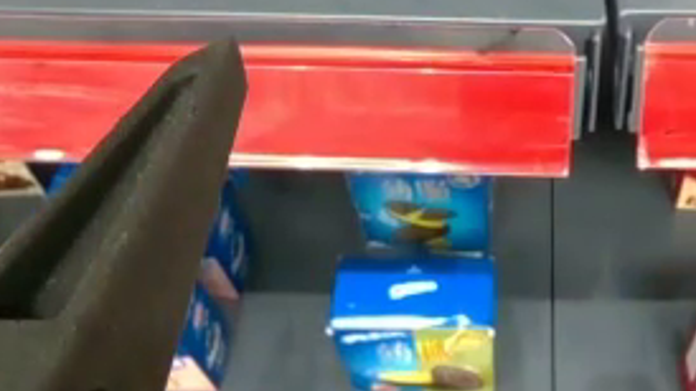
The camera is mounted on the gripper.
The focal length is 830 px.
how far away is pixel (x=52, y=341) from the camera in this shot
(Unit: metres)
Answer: About 0.082 metres.
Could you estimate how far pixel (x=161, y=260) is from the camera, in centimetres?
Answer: About 10.1 centimetres.
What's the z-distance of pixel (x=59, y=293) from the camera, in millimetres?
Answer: About 90 millimetres.
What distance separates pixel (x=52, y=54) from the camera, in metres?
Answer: About 0.259 metres.
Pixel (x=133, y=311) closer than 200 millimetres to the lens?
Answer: Yep.
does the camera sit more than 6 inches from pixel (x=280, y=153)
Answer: Yep.
